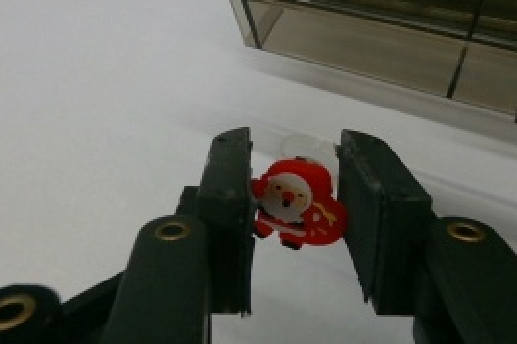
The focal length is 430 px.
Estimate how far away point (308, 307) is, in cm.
14.5
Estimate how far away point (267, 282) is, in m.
0.151
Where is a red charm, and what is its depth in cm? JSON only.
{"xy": [298, 212], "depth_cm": 9.1}
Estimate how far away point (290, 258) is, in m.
0.155
